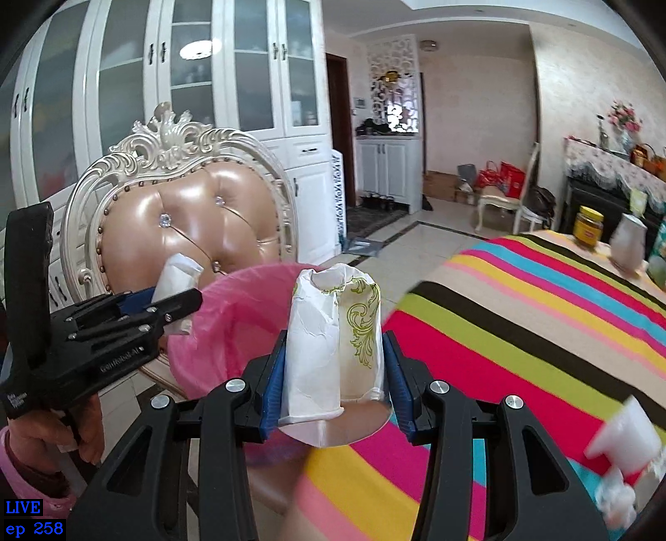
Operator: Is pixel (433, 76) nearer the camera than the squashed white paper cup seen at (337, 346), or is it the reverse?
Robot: the squashed white paper cup seen at (337, 346)
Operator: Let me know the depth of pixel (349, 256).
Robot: 216.4 centimeters
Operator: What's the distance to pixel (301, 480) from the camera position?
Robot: 15.8 centimeters
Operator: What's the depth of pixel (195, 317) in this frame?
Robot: 30.0 centimeters
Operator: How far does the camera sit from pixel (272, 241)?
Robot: 57.8 centimeters
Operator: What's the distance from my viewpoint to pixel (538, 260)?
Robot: 41.7 centimeters
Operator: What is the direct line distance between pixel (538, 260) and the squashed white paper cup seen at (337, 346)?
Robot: 53.2 centimeters
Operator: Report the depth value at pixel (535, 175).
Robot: 188.0 centimeters
